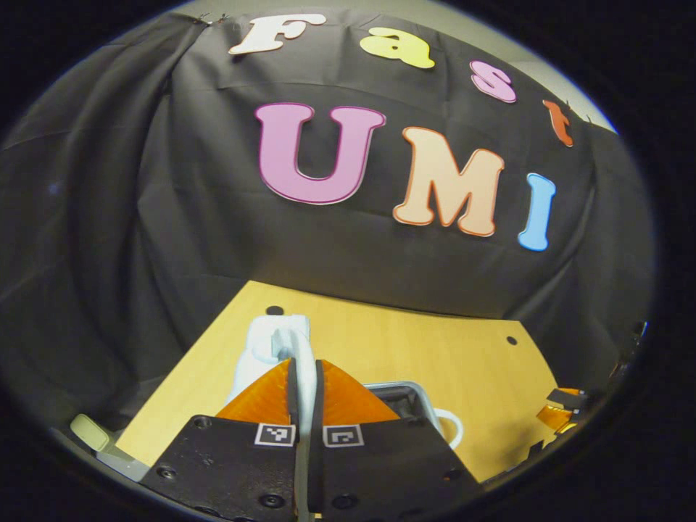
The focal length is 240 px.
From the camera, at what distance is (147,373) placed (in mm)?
549

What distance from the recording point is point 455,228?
61.4 centimetres

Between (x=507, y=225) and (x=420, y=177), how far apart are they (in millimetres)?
363

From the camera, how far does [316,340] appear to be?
543 millimetres

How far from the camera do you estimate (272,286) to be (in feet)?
2.35

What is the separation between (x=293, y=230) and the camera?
59.7cm

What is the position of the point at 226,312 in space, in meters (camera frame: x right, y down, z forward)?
(-0.327, 0.162, 0.555)

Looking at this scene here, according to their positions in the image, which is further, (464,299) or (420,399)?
(464,299)

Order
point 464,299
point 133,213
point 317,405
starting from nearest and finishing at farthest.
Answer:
point 317,405
point 133,213
point 464,299

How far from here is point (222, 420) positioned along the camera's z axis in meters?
0.06

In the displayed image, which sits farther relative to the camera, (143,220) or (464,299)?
(464,299)

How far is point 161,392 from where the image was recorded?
26.4 centimetres

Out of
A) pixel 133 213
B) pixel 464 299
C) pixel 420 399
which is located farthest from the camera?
pixel 464 299

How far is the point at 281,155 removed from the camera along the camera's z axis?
1.619 feet

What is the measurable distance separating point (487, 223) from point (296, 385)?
71.0cm

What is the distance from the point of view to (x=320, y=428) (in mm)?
66

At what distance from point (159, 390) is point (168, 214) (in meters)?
0.56

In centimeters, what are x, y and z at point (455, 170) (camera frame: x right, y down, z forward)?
(29.7, -27.1, 53.0)

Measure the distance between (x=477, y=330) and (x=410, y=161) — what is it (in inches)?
24.99

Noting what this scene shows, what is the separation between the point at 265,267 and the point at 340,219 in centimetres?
27.4

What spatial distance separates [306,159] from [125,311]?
78.4 cm

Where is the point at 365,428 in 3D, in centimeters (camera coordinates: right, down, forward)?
(1.0, 6.8, 6.3)

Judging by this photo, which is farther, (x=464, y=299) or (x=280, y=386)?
(x=464, y=299)
